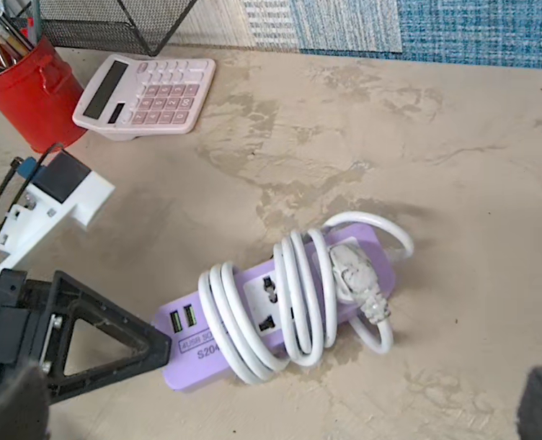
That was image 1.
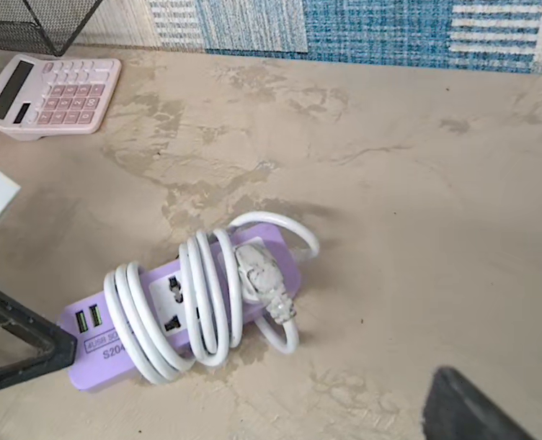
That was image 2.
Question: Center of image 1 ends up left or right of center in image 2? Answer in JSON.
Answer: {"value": "left"}

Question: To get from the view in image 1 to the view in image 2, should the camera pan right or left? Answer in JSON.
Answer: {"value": "right"}

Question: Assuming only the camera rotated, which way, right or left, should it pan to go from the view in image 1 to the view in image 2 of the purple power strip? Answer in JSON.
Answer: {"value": "right"}

